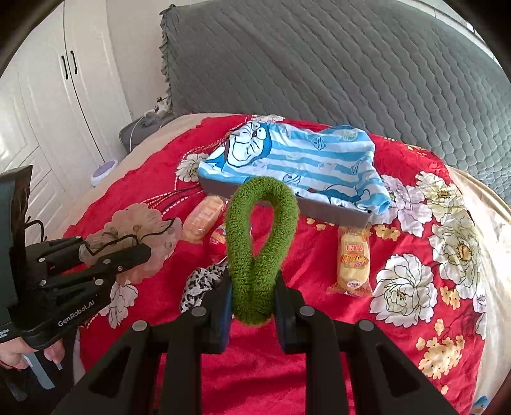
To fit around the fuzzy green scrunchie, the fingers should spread 3.4 cm.
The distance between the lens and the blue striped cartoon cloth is 36.8 cm.
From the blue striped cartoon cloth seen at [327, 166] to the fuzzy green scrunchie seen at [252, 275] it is 33.9 cm.
